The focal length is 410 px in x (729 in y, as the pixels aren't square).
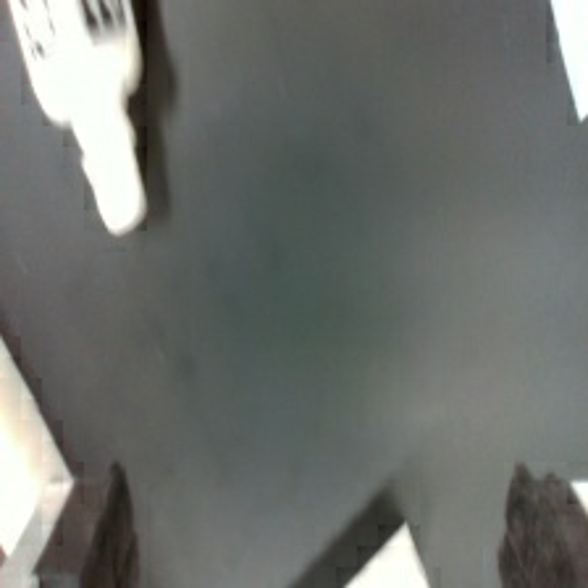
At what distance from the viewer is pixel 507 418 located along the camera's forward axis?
24.6 cm

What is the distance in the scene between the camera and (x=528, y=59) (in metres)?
0.215

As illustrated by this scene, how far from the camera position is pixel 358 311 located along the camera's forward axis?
234 millimetres

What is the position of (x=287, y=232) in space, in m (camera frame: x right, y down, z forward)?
(-0.006, -0.018, 0.226)

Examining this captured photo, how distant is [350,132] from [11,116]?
176mm

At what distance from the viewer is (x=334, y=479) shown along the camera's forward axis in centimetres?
25.0

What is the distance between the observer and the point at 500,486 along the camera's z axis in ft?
0.829

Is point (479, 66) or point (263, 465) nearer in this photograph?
point (479, 66)

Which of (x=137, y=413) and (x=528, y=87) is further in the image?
(x=137, y=413)

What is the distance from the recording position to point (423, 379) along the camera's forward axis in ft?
0.790

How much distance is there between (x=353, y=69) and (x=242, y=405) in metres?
0.122

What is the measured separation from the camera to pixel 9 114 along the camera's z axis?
0.214 metres

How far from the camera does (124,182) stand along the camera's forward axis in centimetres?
19.7

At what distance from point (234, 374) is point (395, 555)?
117 mm

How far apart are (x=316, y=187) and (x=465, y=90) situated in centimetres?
8.3

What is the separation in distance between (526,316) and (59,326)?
262 mm

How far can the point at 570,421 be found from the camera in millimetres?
247

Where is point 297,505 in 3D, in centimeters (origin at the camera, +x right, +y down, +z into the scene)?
(0.0, 7.4, 25.2)

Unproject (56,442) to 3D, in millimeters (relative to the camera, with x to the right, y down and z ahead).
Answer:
(-139, 50, 240)

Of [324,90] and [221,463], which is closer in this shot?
[324,90]

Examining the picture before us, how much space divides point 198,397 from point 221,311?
3.3cm
